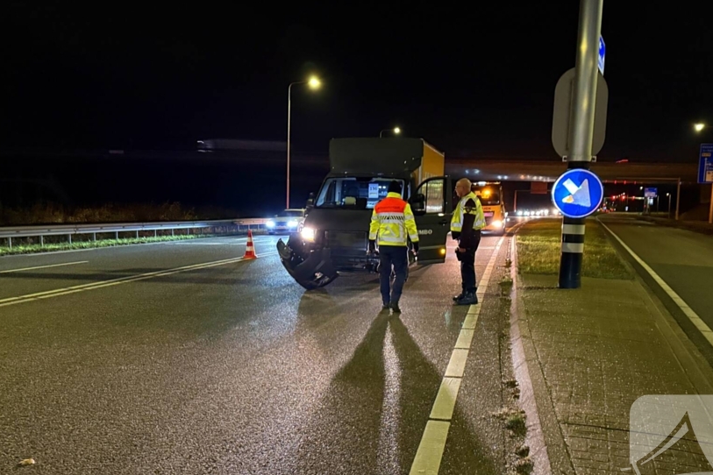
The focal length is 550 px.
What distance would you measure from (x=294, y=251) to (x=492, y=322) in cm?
377

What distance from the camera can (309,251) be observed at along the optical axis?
9555 millimetres

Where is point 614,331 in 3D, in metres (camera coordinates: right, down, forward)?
(2.94, 1.07, 6.12)

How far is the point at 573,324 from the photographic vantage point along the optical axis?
6.43 m

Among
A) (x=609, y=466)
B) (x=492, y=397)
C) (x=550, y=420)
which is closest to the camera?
(x=609, y=466)

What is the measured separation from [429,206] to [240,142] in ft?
148

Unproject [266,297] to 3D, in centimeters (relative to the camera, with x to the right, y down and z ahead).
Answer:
(-149, 100, 919)

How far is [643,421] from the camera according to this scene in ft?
12.3

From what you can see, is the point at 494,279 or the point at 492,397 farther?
the point at 494,279

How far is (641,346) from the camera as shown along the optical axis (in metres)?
5.55

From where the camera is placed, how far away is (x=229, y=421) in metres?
4.21

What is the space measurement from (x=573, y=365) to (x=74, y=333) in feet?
18.7

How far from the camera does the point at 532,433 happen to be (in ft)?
12.5

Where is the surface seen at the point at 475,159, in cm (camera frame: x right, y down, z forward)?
(1050, -690, 4780)

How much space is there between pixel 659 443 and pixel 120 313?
6890mm

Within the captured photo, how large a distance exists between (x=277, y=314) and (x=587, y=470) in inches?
212

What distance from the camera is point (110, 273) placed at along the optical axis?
1180cm

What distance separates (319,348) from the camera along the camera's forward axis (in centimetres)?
616

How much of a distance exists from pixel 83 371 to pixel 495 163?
1816 inches

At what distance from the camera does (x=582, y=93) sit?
803 centimetres

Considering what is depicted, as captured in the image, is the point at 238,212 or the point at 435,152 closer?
the point at 435,152

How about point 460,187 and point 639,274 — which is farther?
point 639,274

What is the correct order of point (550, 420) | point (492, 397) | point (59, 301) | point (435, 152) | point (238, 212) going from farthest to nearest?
point (238, 212)
point (435, 152)
point (59, 301)
point (492, 397)
point (550, 420)
